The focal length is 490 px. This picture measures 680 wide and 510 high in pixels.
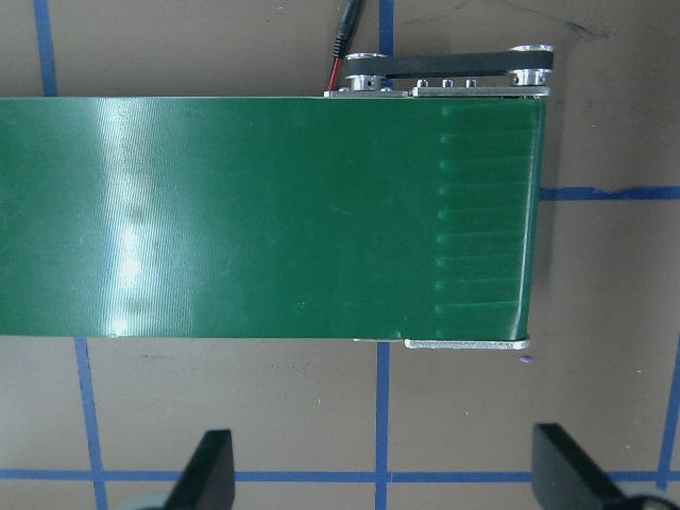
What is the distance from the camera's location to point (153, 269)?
317 mm

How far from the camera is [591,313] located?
38.4 centimetres

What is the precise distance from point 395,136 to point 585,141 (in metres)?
0.157

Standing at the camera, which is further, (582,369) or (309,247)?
(582,369)

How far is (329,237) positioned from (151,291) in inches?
4.82

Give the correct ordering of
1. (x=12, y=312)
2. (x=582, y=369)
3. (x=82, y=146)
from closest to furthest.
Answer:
(x=82, y=146), (x=12, y=312), (x=582, y=369)

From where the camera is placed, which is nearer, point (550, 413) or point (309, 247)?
point (309, 247)

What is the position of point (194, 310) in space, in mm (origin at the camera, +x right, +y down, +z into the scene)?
(-98, 37, 322)

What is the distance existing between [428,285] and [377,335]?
1.82 inches

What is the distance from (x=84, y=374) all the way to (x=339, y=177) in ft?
0.907

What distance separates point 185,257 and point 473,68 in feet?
0.691

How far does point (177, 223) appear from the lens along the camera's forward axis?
1.016 ft

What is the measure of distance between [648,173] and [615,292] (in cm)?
9.2

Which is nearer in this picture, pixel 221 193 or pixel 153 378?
pixel 221 193

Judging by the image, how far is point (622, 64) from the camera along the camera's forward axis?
343 mm

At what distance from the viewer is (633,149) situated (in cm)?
35.6

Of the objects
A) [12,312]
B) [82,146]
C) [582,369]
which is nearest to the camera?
[82,146]

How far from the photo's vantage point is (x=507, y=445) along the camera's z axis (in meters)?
0.412

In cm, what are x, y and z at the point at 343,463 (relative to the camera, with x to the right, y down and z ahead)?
(-0.1, 17.9, 41.8)

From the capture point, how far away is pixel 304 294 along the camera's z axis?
31.7 cm

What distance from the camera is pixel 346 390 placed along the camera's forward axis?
1.321ft

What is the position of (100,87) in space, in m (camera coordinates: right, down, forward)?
(-0.175, -0.120, 0.351)

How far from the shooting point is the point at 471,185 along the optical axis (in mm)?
299
